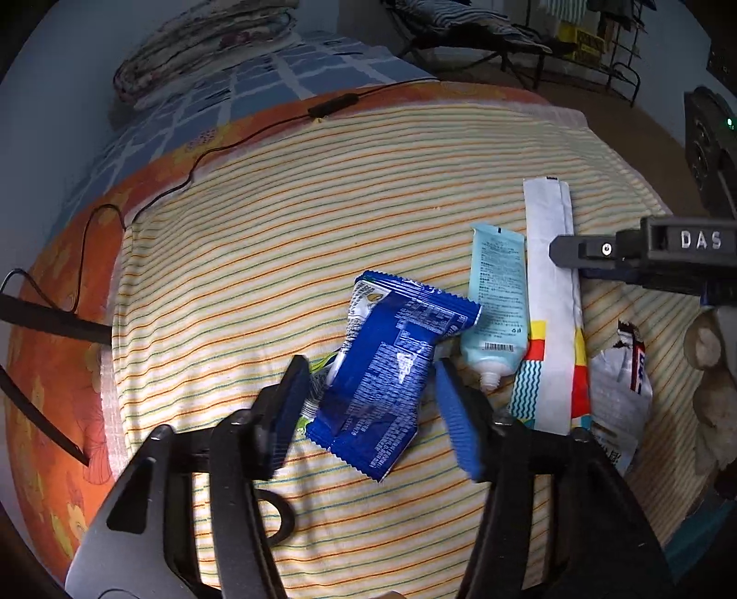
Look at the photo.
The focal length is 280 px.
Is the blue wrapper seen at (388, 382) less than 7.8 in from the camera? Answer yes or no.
yes
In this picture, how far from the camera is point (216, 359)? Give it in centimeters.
14.3 cm
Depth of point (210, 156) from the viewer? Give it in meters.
0.258 m
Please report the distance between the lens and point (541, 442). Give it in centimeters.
6.4 cm
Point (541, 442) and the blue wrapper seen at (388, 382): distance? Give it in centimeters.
7.1 cm
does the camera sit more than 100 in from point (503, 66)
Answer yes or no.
no
